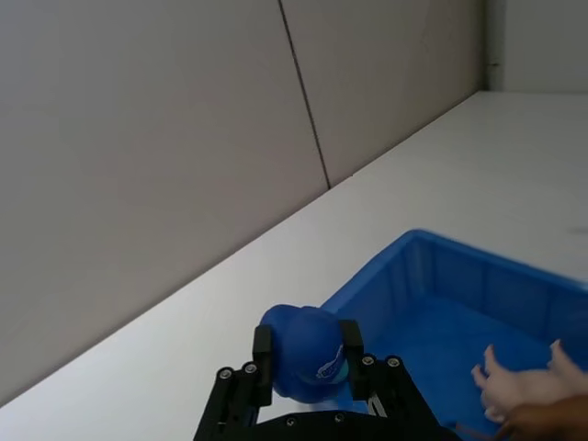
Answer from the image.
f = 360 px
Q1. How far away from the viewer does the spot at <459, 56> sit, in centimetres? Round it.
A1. about 69 cm

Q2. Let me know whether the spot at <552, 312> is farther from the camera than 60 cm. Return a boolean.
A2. false

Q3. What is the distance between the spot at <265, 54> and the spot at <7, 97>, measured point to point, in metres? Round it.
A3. about 0.28 m

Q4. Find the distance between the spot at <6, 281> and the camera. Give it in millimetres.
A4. about 362 mm

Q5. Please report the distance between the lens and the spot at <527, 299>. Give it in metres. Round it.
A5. about 0.27 m

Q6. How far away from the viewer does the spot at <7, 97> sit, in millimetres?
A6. about 324 mm

